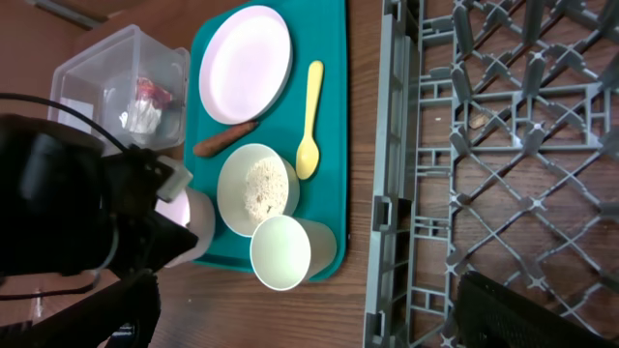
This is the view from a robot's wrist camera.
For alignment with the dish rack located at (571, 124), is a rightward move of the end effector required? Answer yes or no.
yes

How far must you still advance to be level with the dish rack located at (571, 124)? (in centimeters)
about 18.8 cm

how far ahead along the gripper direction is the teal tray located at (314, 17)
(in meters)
about 0.415 m

